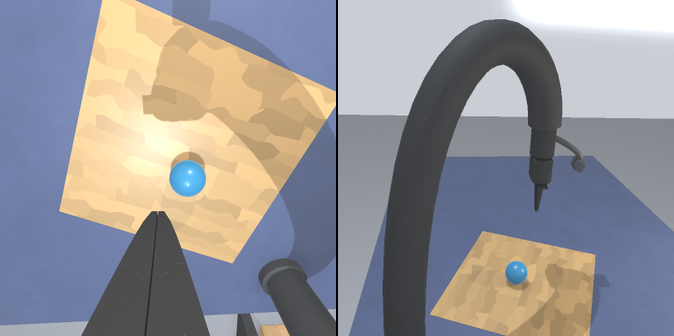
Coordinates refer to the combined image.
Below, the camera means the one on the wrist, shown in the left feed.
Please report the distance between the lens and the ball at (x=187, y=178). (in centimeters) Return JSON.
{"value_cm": 27.2}

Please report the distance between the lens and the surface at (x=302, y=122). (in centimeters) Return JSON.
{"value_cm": 29.7}

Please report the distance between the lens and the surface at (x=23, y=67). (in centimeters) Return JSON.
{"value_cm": 27.3}

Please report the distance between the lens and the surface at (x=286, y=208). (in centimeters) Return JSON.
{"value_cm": 35.3}

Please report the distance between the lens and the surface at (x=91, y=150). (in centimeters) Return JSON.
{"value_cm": 31.4}

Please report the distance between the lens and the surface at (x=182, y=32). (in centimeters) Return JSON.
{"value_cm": 25.6}

